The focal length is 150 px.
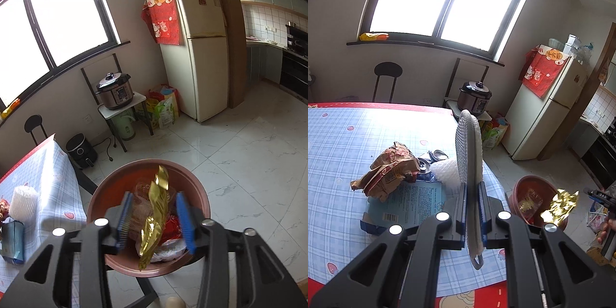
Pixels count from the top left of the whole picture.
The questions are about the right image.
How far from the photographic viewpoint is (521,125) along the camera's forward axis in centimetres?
158.7

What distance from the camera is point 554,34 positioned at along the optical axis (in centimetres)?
113.4

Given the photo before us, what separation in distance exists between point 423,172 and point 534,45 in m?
1.848

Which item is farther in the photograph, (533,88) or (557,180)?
(557,180)

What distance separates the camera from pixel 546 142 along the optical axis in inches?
67.98

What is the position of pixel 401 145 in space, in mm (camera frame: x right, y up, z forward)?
(-135, 20, 317)

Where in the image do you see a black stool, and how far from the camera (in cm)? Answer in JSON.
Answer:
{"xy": [388, 69], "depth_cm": 91.9}

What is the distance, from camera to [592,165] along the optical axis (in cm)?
221.7

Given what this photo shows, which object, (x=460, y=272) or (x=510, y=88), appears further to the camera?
(x=510, y=88)

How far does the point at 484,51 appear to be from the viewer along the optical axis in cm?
138.2

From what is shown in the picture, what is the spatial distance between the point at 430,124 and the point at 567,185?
213.3cm

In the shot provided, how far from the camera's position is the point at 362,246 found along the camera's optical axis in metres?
0.202

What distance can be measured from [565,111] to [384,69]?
1.851 meters

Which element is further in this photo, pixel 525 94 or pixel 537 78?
pixel 525 94

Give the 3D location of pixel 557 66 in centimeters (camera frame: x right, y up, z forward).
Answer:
(90.1, 84.0, 105.4)

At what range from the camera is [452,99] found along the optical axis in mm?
1513

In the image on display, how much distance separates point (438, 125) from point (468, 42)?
4.235 feet

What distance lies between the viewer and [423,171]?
34.6 centimetres

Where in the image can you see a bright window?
(432, 16)
